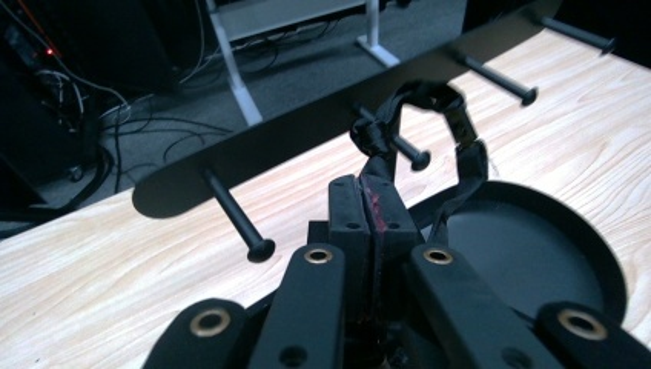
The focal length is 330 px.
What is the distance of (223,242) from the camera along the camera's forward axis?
1.076ft

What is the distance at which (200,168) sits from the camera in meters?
0.115

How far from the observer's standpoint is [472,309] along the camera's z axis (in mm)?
56

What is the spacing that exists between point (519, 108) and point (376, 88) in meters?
0.355

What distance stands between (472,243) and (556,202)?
77mm

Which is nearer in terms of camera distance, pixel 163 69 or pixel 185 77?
pixel 163 69

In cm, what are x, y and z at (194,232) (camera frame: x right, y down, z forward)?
(-13.4, 4.9, 33.8)

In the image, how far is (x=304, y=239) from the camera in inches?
12.58

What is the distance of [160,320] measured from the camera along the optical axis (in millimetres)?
283

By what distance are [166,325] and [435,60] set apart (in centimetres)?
28.5

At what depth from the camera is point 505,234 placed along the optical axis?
0.299m

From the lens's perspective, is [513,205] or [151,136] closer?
[513,205]

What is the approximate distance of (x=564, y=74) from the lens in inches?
17.43

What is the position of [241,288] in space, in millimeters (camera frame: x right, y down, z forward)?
(-74, 91, 295)

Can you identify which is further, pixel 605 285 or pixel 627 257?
pixel 627 257

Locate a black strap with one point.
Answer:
(461, 145)

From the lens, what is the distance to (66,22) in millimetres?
1363

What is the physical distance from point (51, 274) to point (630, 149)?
603 mm
